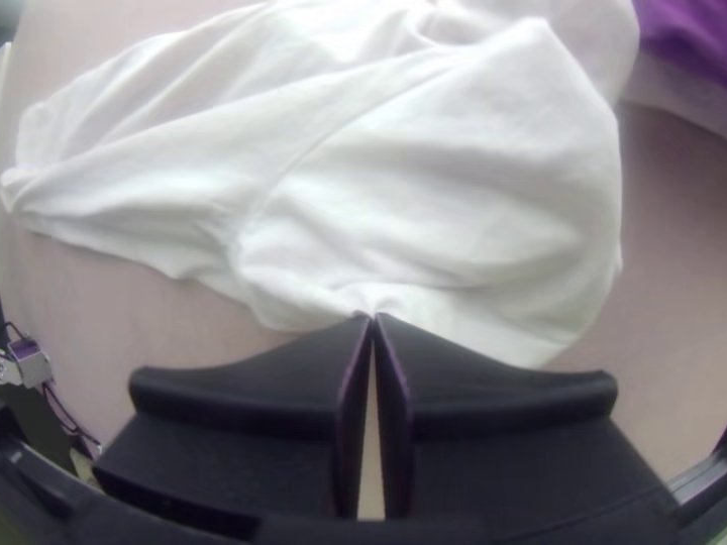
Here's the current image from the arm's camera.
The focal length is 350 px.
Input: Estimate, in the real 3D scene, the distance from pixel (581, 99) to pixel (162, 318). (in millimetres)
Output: It comes to 307 millimetres.
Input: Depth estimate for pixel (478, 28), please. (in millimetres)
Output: The camera is 122 millimetres from pixel (478, 28).
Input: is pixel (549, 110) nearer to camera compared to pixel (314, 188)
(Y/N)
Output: Y
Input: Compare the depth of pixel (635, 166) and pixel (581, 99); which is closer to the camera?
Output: Pixel (581, 99) is closer.
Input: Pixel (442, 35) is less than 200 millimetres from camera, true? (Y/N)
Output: Y
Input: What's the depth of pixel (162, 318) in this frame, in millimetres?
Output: Maybe 245 millimetres.
